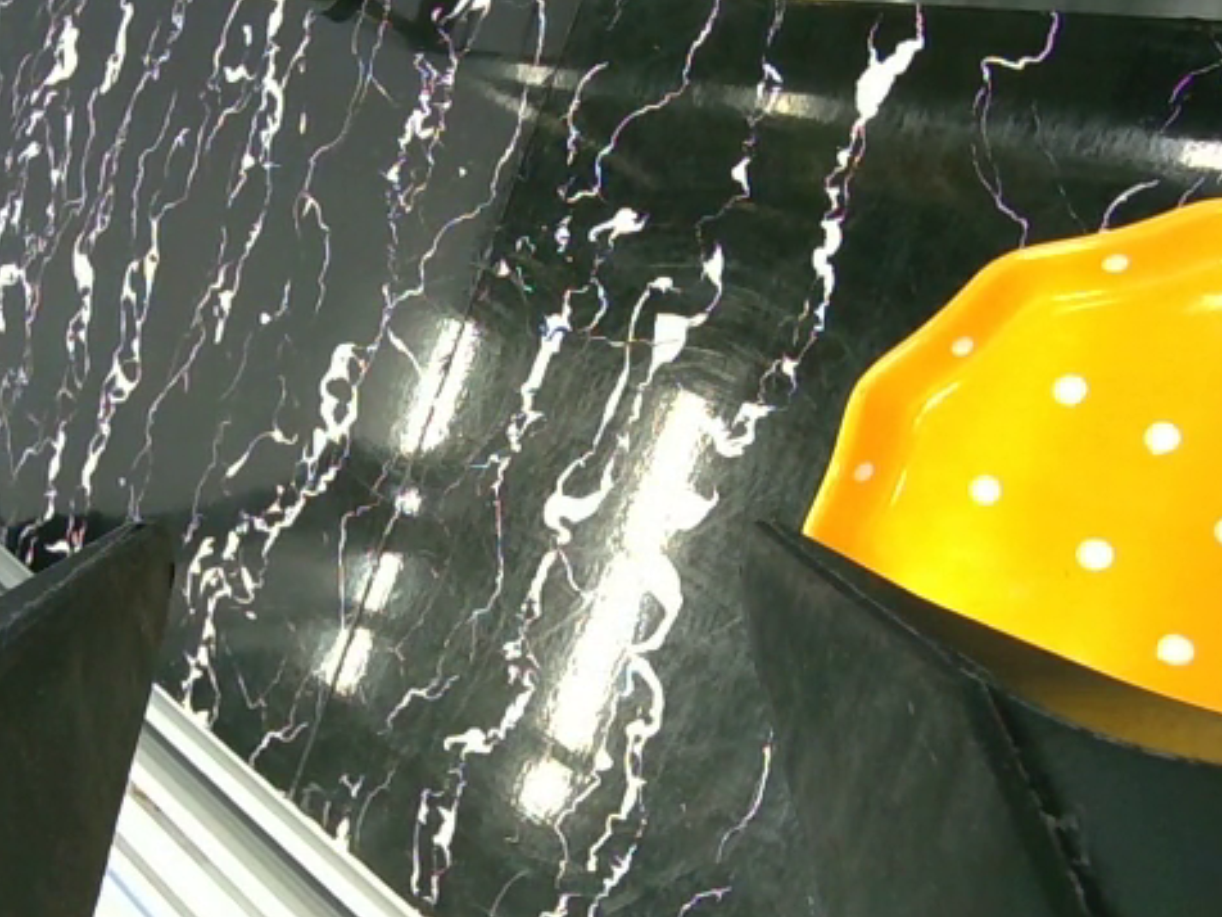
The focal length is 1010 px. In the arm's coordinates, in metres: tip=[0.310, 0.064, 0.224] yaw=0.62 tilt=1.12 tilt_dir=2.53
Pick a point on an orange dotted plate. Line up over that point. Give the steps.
Orange dotted plate: pixel (1056, 461)
Going straight down, the gripper lands at: (834, 550)
Gap right in the image: about 0.065 m
Gap up in the image: about 0.025 m
Image right, in the arm's axes = (cos(yaw), sin(yaw)) = (cos(0.62), sin(0.62)) = (0.814, 0.581)
Image up, in the arm's axes = (-sin(yaw), cos(yaw)) = (-0.581, 0.814)
Move = gap right * image right + gap up * image up = 0.065 * (0.814, 0.581) + 0.025 * (-0.581, 0.814) = (0.038, 0.058) m
New position = tip + move = (0.310, 0.064) + (0.038, 0.058) = (0.348, 0.122) m
Distance to move = sqrt(0.038^2 + 0.058^2) = 0.069 m
Lined up before moving (within 0.02 m)? 0.069 >= 0.02, so no
